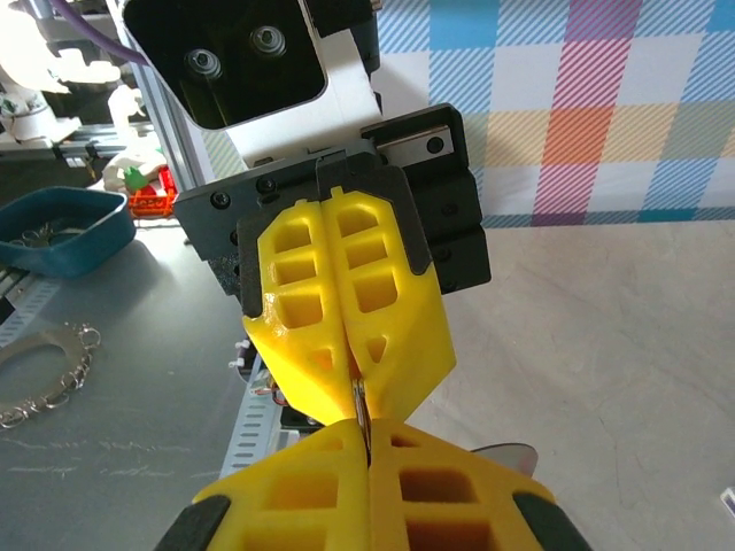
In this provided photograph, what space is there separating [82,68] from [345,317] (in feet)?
4.049

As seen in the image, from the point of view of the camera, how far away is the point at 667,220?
751mm

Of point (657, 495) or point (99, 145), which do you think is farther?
point (99, 145)

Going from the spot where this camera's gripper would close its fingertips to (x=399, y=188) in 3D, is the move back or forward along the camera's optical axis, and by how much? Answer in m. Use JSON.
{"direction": "forward", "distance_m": 0.034}

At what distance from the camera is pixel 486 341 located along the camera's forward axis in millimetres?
528

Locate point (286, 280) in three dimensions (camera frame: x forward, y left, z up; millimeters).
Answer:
(122, 20, -1)

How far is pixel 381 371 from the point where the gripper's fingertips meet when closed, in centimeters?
1.6

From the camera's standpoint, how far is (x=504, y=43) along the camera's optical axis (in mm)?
589

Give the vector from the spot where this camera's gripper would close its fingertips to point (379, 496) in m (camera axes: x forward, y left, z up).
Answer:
(-0.030, -0.001, 0.004)

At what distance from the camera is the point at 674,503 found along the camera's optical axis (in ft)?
1.221

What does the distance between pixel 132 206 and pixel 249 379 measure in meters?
0.512

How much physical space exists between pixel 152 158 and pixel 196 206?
896mm

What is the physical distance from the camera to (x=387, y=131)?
0.154 m

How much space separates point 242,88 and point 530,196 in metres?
0.694

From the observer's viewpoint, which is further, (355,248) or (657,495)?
(657,495)

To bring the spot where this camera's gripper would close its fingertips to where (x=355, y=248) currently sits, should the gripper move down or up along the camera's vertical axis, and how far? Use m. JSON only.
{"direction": "up", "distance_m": 0.043}

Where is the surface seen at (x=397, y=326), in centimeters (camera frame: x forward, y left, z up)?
(10.4, -0.8, -1.1)

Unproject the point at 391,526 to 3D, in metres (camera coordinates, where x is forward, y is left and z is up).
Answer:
(0.056, -0.004, -0.031)

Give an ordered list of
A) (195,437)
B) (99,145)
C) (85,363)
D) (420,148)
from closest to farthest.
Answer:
(420,148) < (195,437) < (85,363) < (99,145)

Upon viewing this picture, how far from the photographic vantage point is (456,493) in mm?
72

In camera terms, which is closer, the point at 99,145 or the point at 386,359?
the point at 386,359

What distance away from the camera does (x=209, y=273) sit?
671mm

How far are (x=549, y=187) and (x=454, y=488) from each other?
0.733 m

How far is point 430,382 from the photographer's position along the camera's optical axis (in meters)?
0.111

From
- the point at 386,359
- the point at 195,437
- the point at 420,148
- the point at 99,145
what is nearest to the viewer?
the point at 386,359

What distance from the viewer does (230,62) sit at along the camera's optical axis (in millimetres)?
111

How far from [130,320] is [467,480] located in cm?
62.8
